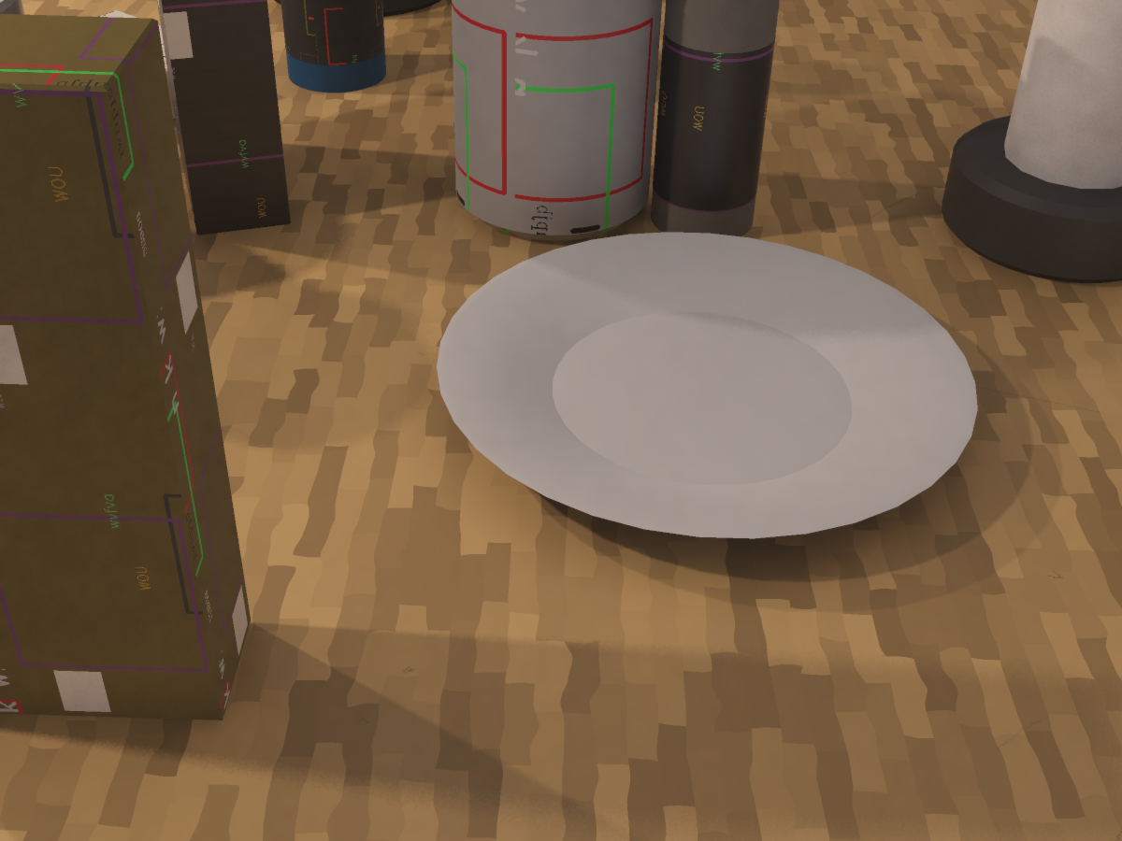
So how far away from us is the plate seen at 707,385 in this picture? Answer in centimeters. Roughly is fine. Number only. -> 50
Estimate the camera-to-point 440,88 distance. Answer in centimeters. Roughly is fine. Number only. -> 72
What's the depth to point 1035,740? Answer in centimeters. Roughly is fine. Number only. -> 37
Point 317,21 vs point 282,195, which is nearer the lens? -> point 282,195
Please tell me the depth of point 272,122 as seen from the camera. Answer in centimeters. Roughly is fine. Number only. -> 57
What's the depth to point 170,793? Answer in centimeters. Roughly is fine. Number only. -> 35
